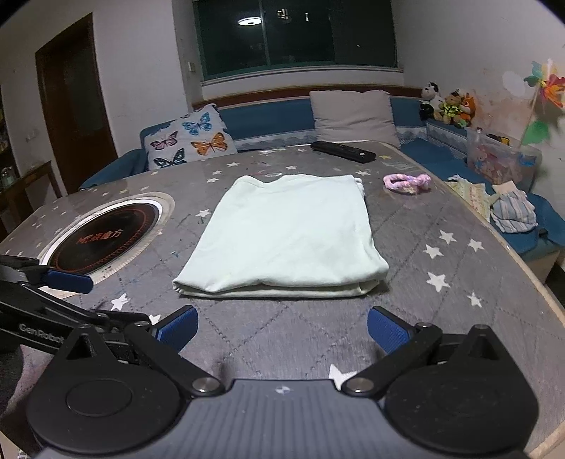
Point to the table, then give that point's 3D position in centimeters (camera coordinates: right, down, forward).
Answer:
(441,219), at (20.2, -3.2, 28.7)

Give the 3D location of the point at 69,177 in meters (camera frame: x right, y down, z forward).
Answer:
(-2.292, -0.728, 2.057)

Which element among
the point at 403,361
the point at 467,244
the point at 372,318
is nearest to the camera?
the point at 403,361

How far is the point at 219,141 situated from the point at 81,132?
5.352 feet

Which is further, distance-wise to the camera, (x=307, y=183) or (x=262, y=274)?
(x=307, y=183)

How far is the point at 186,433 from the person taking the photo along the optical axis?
0.127ft

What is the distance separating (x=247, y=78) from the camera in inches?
84.56

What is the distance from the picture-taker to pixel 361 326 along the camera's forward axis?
18.4 centimetres

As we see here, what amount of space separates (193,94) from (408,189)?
2248 millimetres

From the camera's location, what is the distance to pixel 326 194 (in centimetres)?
28.3

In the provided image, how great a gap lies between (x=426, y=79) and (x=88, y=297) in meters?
2.598

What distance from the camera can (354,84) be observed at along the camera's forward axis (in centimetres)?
208.4

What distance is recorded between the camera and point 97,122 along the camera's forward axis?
182.4 cm

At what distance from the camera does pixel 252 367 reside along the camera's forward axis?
0.548 ft

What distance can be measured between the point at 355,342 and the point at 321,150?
0.482 metres

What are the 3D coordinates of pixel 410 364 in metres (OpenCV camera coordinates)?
(0.036, 0.034, 0.063)

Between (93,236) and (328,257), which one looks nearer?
(328,257)

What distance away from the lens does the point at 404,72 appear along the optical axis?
2054mm
